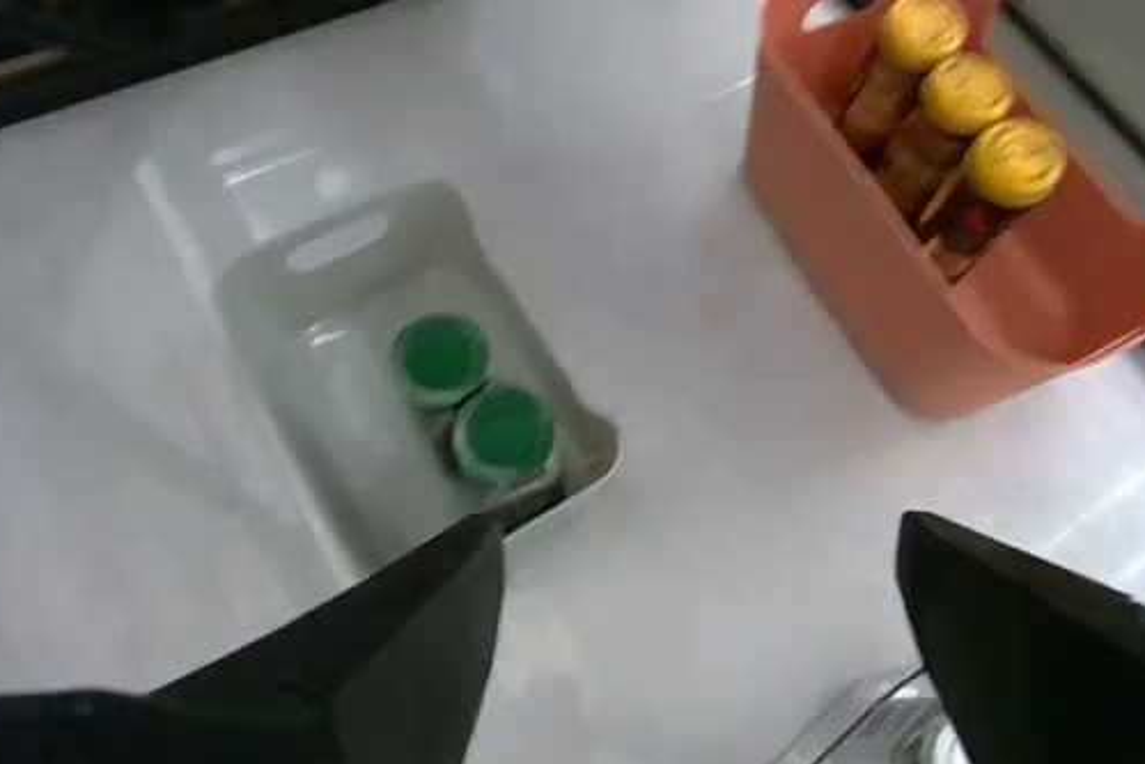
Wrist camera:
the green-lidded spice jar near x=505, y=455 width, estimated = 1.7 inches
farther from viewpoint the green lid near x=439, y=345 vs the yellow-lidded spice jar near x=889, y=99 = the yellow-lidded spice jar
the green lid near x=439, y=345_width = 1.7 inches
